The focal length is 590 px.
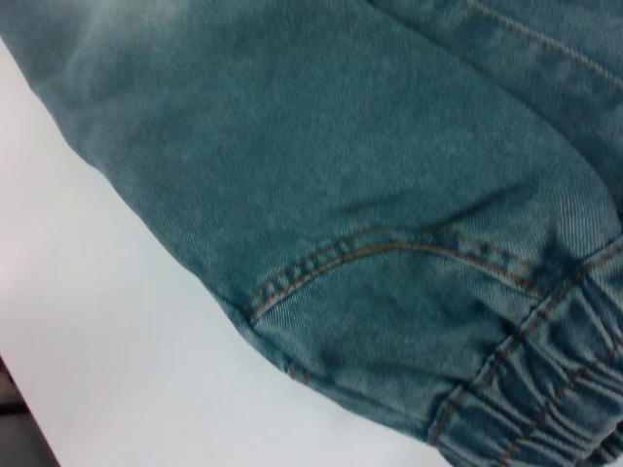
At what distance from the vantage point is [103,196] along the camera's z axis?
0.295m

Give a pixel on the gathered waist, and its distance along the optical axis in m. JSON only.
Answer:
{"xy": [545, 388], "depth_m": 0.206}

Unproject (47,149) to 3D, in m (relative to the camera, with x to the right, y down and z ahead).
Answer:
(-0.141, -0.045, 0.311)

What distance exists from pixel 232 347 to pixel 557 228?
14.1cm

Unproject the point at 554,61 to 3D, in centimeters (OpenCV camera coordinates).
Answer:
(8.6, -6.3, 21.6)

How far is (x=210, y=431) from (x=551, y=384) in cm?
14.0

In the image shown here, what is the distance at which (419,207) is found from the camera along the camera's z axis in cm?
22.8

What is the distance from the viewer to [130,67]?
292 mm

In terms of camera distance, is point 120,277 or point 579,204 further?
point 120,277

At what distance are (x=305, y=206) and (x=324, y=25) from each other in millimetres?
77

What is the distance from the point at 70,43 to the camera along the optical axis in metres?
0.310

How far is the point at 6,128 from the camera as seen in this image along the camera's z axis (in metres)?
0.322

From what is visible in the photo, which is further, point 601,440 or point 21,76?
point 21,76

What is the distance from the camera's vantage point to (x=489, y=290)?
214 mm

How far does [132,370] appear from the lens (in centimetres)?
27.2

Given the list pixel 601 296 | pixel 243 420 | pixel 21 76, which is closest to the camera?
pixel 601 296

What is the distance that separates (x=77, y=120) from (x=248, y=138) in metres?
0.097

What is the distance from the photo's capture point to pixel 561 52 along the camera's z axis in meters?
0.216
